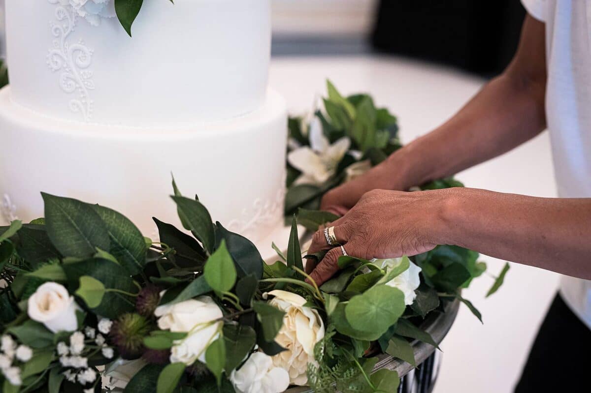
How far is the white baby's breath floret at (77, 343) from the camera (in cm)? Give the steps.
Opposite edges: (77, 331), (77, 354)
Actual size ≈ 2.7 cm
Size in pixels = 354 - 331 = 23 px
Focal length ≈ 580 px
Depth = focal length * actual size / size in pixels = 580 * 2.7 / 23 = 68.1 cm
